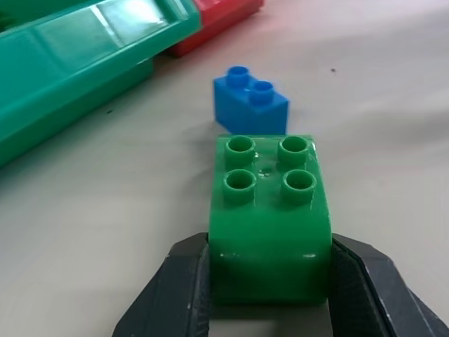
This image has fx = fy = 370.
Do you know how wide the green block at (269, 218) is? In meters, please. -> Approx. 0.032 meters.
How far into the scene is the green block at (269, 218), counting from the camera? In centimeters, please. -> Approx. 9.7 centimeters.
